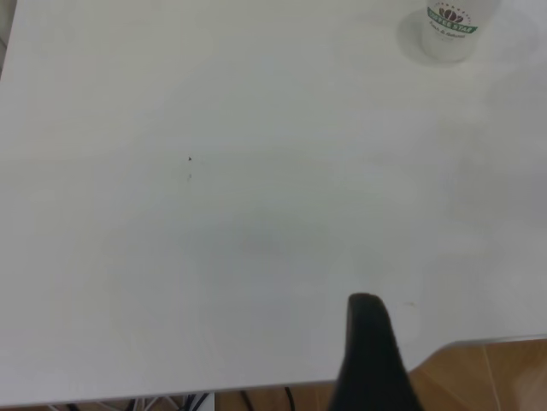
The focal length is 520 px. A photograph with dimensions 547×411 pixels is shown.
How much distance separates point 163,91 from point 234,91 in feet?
0.261

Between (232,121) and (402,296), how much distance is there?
10.12 inches

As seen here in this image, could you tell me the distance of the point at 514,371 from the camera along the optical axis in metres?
1.264

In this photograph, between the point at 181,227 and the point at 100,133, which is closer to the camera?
the point at 181,227

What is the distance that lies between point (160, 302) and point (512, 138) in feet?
1.303

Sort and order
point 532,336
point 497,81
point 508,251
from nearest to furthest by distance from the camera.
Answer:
point 532,336
point 508,251
point 497,81

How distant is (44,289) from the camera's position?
492 millimetres

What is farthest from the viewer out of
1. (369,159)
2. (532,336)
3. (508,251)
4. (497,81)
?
(497,81)

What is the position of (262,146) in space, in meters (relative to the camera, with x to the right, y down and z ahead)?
(-0.018, -0.069, 0.558)

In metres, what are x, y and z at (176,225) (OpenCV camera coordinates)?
(-0.102, 0.014, 0.519)

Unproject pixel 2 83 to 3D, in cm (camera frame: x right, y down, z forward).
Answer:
(-31.4, -14.5, 59.9)

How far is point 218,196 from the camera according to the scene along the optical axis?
0.532m

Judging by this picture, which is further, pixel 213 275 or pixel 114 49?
pixel 114 49

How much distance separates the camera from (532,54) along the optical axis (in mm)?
607

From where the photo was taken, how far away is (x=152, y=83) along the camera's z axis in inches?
23.47

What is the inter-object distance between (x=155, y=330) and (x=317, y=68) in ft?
1.108

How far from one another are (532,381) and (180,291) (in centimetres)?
108.3

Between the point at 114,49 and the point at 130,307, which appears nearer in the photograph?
the point at 130,307

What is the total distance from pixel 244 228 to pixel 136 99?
0.659 ft

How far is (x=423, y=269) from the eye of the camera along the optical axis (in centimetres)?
49.5

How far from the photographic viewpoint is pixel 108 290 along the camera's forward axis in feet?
1.610

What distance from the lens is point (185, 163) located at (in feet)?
1.805

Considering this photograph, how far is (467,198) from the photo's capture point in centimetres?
52.7
